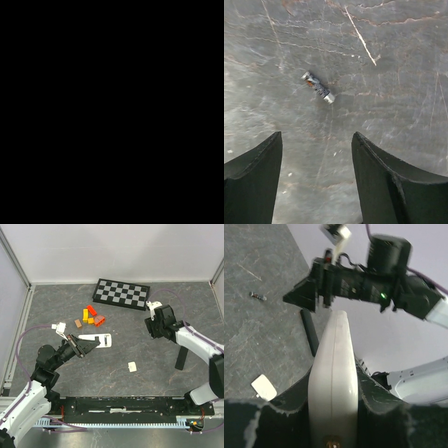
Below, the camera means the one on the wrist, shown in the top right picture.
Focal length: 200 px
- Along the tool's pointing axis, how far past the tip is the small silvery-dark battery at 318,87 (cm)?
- 7.3 centimeters
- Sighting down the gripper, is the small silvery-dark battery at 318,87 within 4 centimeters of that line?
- yes
